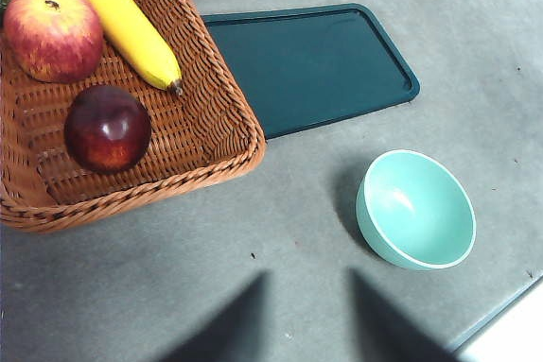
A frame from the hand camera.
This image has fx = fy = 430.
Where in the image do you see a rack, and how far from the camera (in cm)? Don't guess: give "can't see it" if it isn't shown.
can't see it

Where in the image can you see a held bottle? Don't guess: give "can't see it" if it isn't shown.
can't see it

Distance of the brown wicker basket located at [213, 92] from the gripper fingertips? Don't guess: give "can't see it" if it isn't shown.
around 29.6 cm

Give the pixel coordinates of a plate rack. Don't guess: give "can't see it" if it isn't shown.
can't see it

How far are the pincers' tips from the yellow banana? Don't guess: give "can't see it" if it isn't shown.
around 34.9 cm

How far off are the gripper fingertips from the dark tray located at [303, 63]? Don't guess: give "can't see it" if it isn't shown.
around 42.0 cm

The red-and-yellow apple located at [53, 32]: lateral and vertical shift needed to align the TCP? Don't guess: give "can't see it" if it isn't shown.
left 19.2 cm; up 6.0 cm

